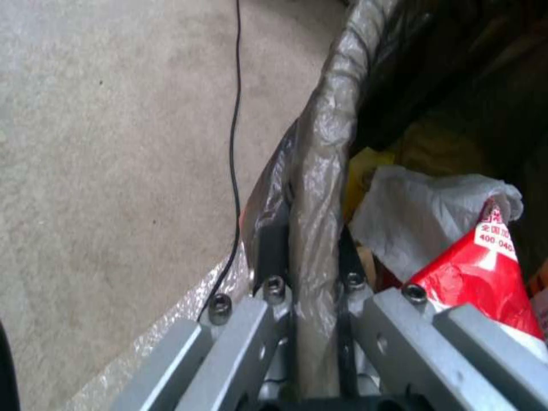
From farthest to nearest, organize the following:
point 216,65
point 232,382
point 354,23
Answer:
point 216,65 → point 354,23 → point 232,382

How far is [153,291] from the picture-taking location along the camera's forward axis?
392 millimetres

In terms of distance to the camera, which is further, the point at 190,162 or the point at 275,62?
the point at 275,62

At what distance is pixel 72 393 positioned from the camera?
334 mm

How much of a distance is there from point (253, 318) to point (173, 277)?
351mm

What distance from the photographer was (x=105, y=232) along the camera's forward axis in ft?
1.33

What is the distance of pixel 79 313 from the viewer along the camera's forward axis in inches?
14.31

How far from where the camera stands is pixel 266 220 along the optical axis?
0.439 ft

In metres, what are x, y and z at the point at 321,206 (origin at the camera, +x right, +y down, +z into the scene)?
(0.020, 0.000, 0.110)

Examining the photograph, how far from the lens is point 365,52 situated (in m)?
0.14

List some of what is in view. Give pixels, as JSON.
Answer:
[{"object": "red-and-white wrapper", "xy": [486, 274]}]

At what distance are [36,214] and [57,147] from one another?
89 mm

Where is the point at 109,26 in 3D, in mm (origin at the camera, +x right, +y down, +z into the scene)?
(-325, -272, 554)

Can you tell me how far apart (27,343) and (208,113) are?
36.9 centimetres

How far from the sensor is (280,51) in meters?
0.65

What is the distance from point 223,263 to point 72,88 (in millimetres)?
357

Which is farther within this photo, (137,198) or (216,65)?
(216,65)

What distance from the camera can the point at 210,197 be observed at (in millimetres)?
466
